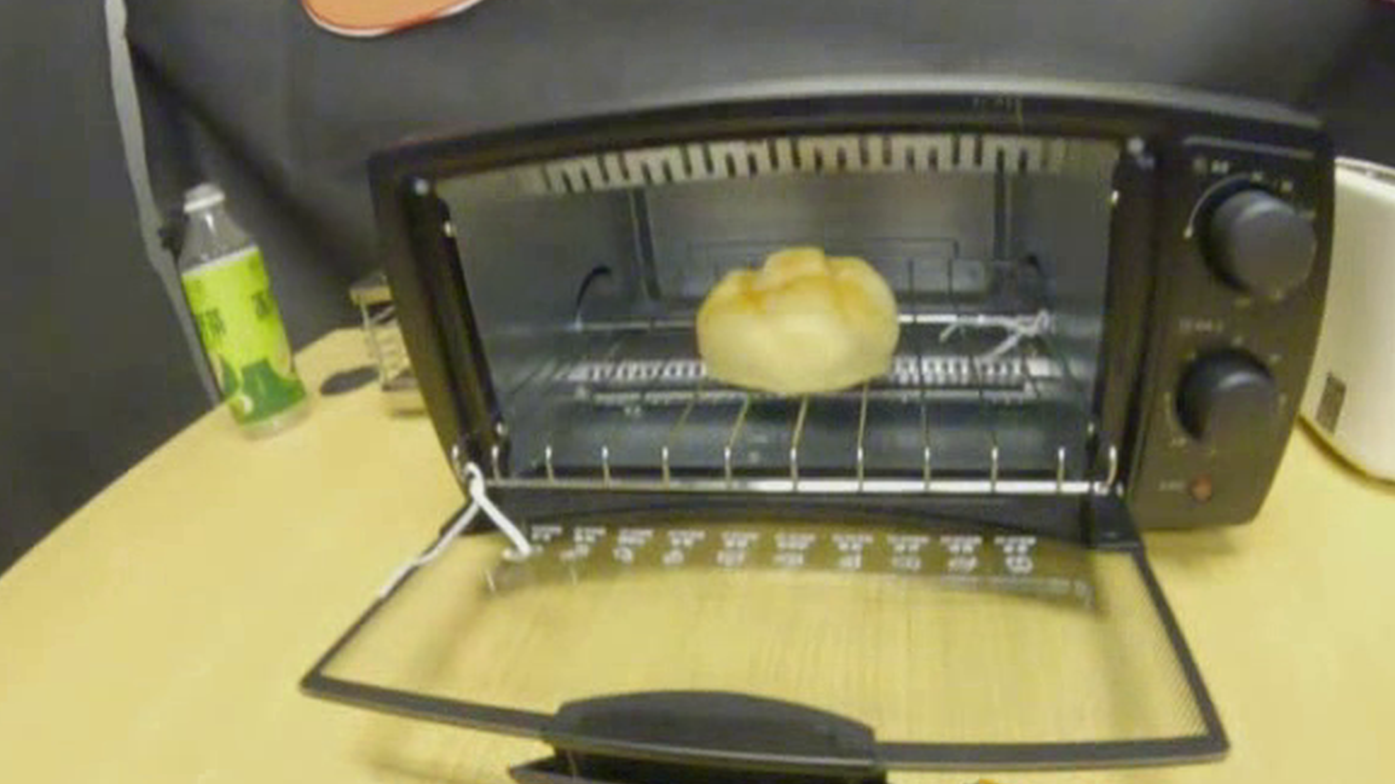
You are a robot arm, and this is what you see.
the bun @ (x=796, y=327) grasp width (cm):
7.4
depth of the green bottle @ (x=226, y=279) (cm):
40.3
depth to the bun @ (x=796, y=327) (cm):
26.7
